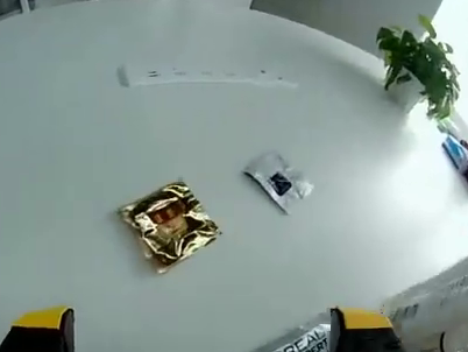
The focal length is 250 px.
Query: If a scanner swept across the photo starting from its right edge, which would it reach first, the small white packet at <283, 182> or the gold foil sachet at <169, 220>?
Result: the small white packet
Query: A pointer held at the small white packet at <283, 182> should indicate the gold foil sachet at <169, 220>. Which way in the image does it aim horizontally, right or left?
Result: left
